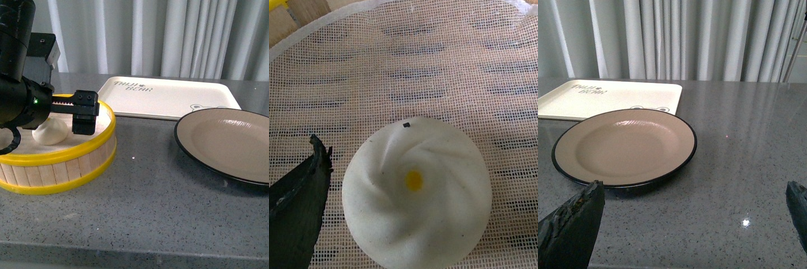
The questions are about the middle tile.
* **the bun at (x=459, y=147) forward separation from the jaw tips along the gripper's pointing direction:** 13 millimetres.
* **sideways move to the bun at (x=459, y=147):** 2 millimetres to the right.
